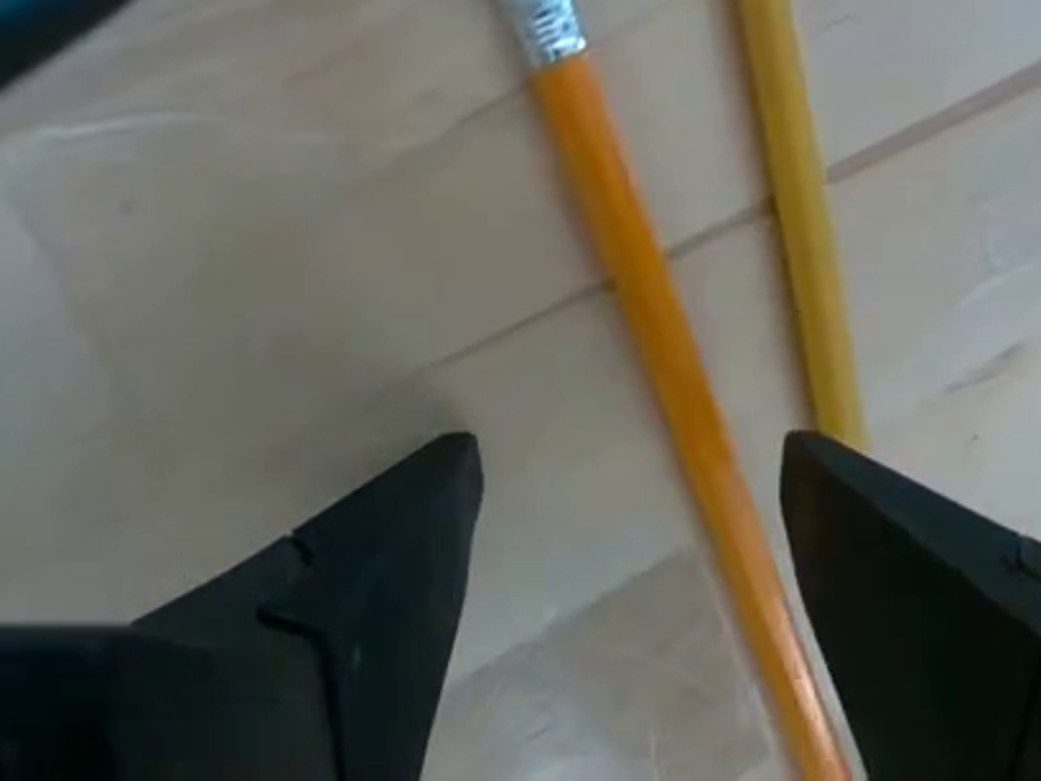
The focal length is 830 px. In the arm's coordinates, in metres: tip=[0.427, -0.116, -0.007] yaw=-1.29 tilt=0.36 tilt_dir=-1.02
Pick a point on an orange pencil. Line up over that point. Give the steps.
Orange pencil: at (627, 286)
Going straight down, the gripper lands at: (626, 470)
Error right in the picture ≈ -0.002 m
Error up in the picture ≈ 0.026 m
Picture right, in the arm's axes = (cos(yaw), sin(yaw)) = (cos(-1.29), sin(-1.29)) = (0.277, -0.961)
Picture up, in the arm's axes = (-sin(yaw), cos(yaw)) = (0.961, 0.277)
Move = error right × picture right + error up × picture up = -0.002 × (0.277, -0.961) + 0.026 × (0.961, 0.277) = (0.024, 0.009) m
New position = tip + move = (0.427, -0.116) + (0.024, 0.009) = (0.451, -0.107) m
Distance to move = √(0.024² + 0.009²) = 0.026 m
Lined up to begin with (within 0.02 m)? 0.026 ≥ 0.02, so no
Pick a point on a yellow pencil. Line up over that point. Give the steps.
Yellow pencil: at (787, 146)
Going straight down, the gripper lands at: (626, 470)
Error right in the picture ≈ 0.021 m
Error up in the picture ≈ 0.042 m
Picture right, in the arm's axes = (cos(yaw), sin(yaw)) = (cos(-1.29), sin(-1.29)) = (0.277, -0.961)
Picture up, in the arm's axes = (-sin(yaw), cos(yaw)) = (0.961, 0.277)
Move = error right × picture right + error up × picture up = 0.021 × (0.277, -0.961) + 0.042 × (0.961, 0.277) = (0.046, -0.009) m
New position = tip + move = (0.427, -0.116) + (0.046, -0.009) = (0.473, -0.125) m
Distance to move = √(0.046² + (-0.009)²) = 0.047 m
Lined up to begin with (within 0.02 m)? 0.047 ≥ 0.02, so no
